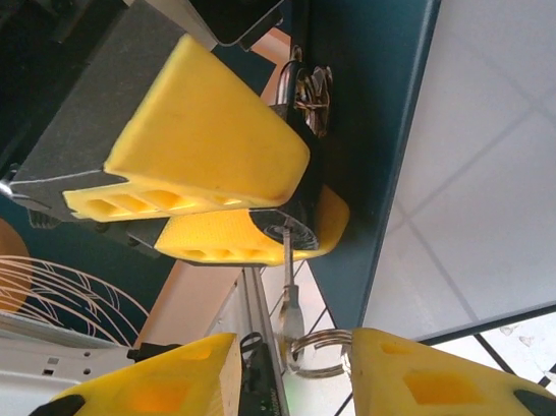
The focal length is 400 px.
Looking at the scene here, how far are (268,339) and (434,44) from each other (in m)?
0.466

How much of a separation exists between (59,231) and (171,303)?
219mm

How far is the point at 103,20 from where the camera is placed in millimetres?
119

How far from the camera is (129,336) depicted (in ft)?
2.373

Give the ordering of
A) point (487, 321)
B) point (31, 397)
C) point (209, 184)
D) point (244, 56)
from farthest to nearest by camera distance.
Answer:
point (244, 56) → point (31, 397) → point (487, 321) → point (209, 184)

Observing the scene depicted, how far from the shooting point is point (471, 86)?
0.086 meters

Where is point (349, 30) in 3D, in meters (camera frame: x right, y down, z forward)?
(0.018, -0.045, 0.100)

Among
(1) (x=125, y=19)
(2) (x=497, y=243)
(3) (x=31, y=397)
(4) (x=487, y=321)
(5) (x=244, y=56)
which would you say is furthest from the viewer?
(5) (x=244, y=56)

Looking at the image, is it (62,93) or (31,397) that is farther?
(31,397)

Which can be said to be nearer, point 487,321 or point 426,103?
point 426,103

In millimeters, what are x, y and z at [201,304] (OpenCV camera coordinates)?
(-137, 173, 723)

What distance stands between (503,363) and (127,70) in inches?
9.28

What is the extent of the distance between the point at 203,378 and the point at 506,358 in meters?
0.211

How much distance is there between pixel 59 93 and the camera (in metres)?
0.113

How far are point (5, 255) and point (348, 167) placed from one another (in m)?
0.695

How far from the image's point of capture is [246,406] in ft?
1.340

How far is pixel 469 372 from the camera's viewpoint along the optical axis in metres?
0.068

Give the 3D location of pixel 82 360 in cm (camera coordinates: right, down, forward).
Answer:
(-17.2, 13.5, 35.6)

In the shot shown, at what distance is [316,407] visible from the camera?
1.178ft

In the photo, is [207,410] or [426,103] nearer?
[207,410]

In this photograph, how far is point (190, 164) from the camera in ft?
0.272

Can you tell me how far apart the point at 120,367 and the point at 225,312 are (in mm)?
332

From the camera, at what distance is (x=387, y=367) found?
0.232 ft
